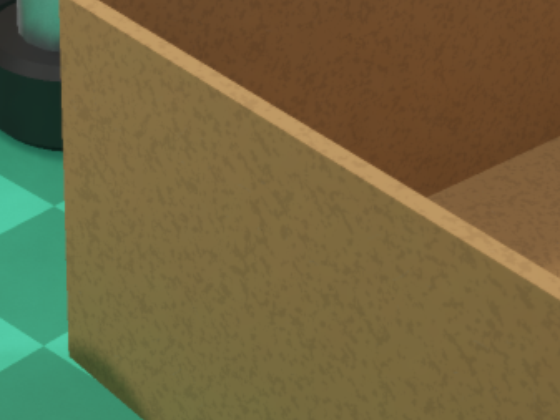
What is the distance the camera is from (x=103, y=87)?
40.1 cm

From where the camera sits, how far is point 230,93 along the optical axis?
1.188 ft

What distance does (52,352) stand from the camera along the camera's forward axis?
46.9 centimetres

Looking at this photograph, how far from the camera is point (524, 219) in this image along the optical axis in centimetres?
54.1
